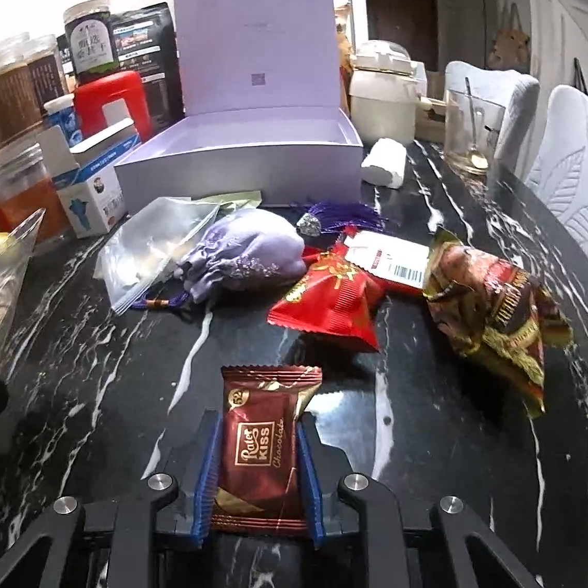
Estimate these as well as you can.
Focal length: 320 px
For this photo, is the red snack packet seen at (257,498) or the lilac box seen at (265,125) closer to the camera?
red snack packet
